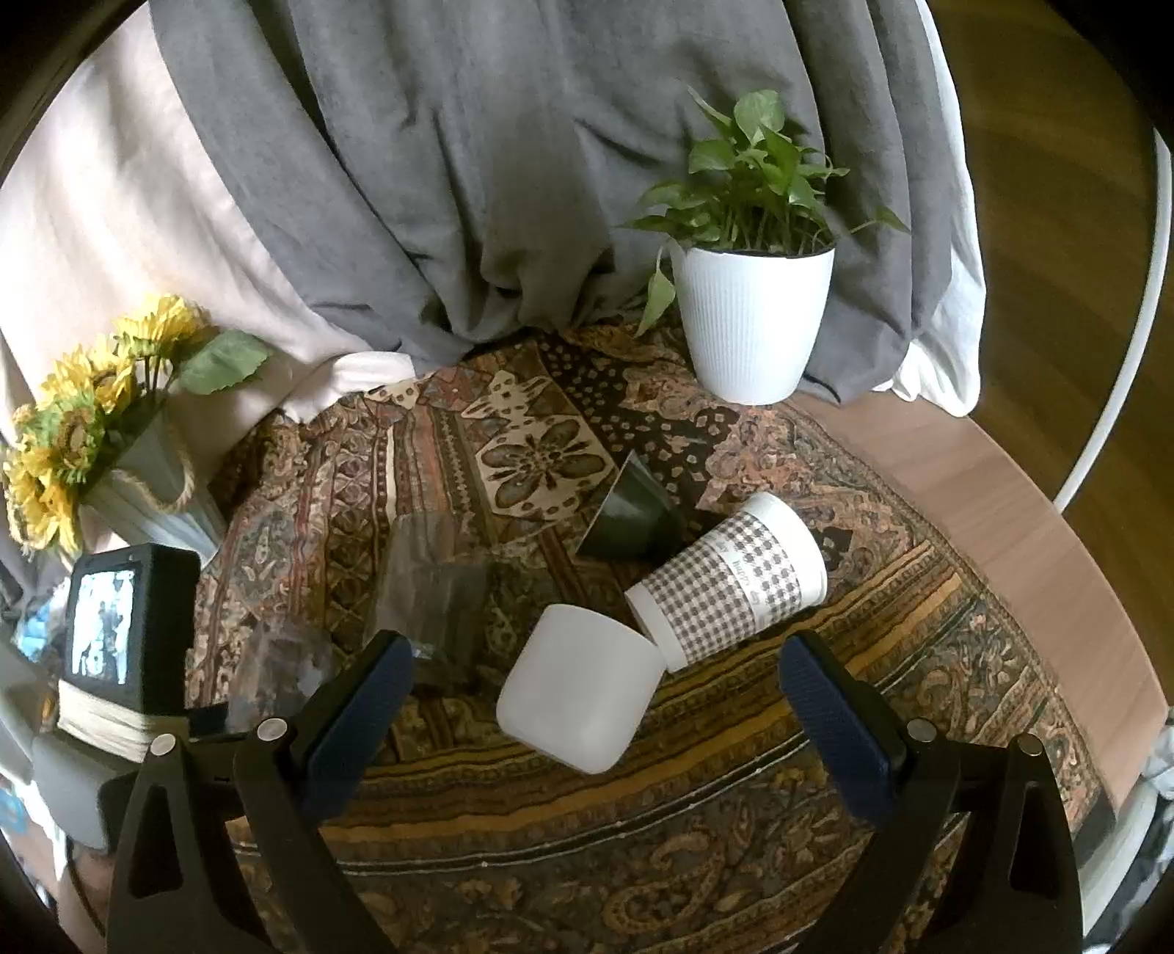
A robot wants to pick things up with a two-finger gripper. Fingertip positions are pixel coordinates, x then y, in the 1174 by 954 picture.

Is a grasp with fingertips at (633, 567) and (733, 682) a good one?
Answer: Yes

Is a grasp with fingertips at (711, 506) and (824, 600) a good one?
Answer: No

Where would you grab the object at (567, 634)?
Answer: [[615, 583], [696, 676]]

